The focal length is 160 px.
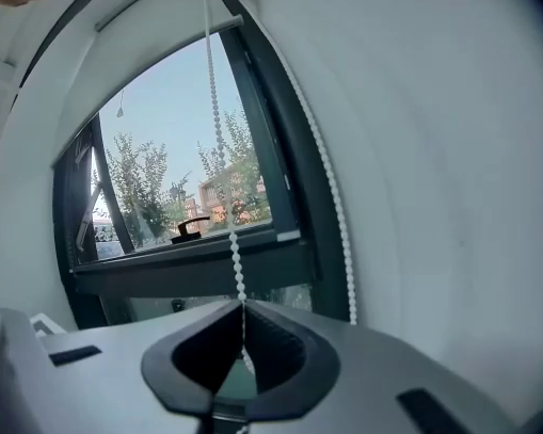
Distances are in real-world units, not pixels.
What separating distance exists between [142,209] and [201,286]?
1.514 feet

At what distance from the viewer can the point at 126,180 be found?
18.39 inches

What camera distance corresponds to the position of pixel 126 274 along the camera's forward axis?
259 mm

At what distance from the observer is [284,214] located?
221 millimetres

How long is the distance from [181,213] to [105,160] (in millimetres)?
453

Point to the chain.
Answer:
(226, 186)

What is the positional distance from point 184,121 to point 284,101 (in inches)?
15.54

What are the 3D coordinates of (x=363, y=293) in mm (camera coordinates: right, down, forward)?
(100, 80, 155)

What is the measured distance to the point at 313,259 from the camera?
0.757 ft

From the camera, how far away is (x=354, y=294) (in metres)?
0.171

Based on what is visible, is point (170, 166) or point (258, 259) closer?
point (258, 259)

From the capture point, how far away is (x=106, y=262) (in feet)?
0.837

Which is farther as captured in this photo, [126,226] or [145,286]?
[126,226]

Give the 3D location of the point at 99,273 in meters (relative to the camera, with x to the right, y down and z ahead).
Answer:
(-0.445, 0.151, 0.267)

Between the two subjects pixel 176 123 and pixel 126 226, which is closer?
pixel 176 123

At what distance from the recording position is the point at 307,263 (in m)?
0.234

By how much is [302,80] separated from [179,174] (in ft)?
1.454

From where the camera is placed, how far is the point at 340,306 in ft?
0.570
